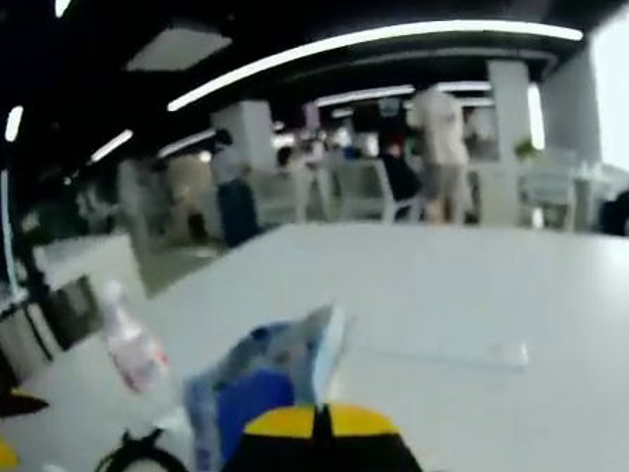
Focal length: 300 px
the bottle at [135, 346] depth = 0.235 m.
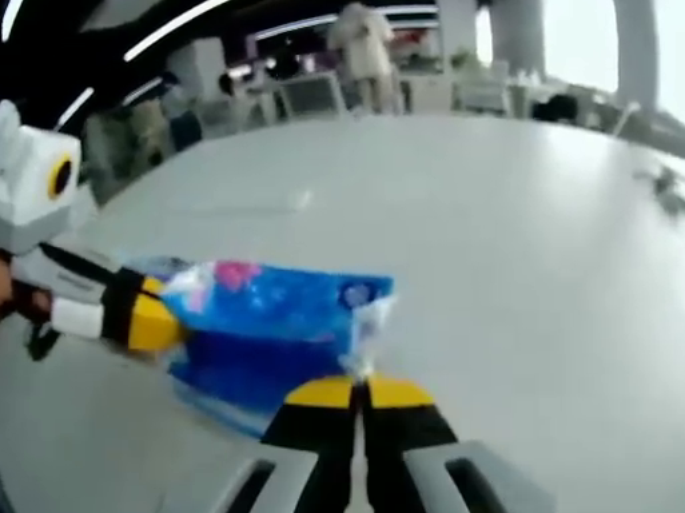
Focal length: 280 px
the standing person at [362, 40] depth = 1.856 m.
